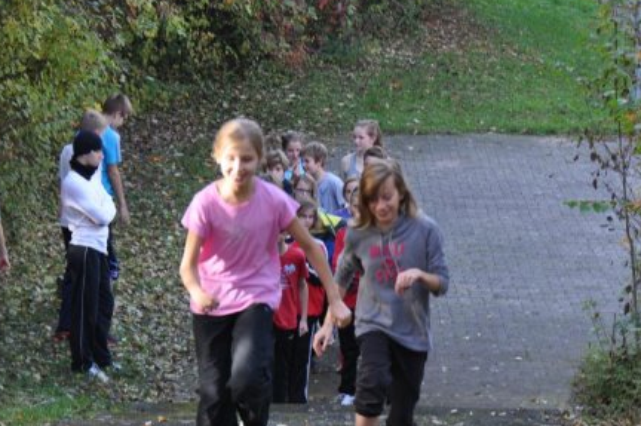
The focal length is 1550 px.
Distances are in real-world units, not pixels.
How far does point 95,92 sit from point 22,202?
161cm

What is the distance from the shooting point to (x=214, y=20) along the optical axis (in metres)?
24.0

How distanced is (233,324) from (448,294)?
8562mm

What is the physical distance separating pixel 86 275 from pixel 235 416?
4.84 m

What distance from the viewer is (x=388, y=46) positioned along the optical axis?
91.7ft

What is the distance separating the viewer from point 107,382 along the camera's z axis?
11.8 m

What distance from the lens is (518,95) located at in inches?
997

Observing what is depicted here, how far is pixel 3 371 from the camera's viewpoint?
11.5 meters

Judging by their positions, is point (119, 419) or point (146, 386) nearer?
point (119, 419)

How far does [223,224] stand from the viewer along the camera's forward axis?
6879 mm

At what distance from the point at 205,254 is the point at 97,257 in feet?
15.6

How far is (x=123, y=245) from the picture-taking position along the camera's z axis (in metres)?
16.7

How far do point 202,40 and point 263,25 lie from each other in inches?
64.0

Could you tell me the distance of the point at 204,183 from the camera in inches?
775

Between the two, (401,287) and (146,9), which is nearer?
(401,287)

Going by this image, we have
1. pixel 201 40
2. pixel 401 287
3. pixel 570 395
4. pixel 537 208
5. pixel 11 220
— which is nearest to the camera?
pixel 401 287

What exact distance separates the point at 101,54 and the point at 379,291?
8.90m

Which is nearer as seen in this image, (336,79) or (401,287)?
(401,287)

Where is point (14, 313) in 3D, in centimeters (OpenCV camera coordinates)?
(-265, 87, 1333)

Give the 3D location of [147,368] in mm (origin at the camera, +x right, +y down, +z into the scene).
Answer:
(-1421, 1280, 12687)

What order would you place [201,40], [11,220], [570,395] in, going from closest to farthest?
1. [570,395]
2. [11,220]
3. [201,40]

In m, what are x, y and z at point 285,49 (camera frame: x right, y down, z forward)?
(-0.53, -2.49, 23.67)

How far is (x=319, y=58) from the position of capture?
2656cm
